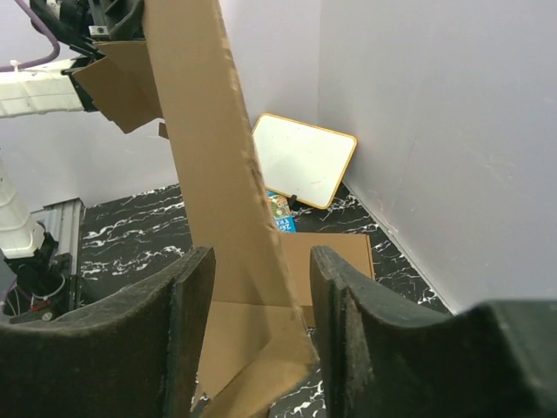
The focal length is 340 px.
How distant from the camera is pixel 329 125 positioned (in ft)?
3.341

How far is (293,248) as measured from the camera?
726 mm

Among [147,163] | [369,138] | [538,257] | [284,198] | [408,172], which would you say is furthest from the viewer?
[147,163]

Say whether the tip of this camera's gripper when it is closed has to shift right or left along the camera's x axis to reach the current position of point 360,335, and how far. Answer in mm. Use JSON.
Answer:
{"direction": "right", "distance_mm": 25}

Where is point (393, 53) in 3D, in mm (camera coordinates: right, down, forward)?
(230, -318, 681)

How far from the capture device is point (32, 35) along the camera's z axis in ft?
2.273

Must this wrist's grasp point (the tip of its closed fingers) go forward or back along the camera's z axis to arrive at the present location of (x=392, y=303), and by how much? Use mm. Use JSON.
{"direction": "back", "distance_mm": 69}

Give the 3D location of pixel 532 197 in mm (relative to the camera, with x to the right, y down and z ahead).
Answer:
(368, -22, 492)

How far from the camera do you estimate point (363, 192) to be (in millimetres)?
917

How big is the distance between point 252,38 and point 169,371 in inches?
35.77

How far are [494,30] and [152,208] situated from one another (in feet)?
2.724

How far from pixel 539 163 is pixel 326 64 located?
2.010 ft

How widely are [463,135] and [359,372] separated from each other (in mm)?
610

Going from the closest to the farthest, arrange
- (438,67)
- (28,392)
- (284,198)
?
(28,392)
(438,67)
(284,198)

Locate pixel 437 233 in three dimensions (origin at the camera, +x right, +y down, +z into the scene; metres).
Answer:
(0.323, 0.044, 0.696)

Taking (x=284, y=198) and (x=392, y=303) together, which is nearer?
(x=392, y=303)

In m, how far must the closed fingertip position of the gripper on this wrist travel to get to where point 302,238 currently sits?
0.600

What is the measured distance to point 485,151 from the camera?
0.547m

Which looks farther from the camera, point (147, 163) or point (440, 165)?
point (147, 163)

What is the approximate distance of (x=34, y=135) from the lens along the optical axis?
2.701 ft

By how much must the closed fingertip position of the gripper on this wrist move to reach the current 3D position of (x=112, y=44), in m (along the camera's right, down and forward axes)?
(-0.164, -0.189, 0.200)

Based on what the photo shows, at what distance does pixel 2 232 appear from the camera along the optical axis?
59.4cm

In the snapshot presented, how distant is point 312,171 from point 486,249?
447mm

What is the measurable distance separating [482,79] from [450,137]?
11.1 cm

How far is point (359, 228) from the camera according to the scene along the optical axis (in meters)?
0.843

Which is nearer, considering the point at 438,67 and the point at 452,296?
the point at 438,67

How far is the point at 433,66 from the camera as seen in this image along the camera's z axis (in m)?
0.599
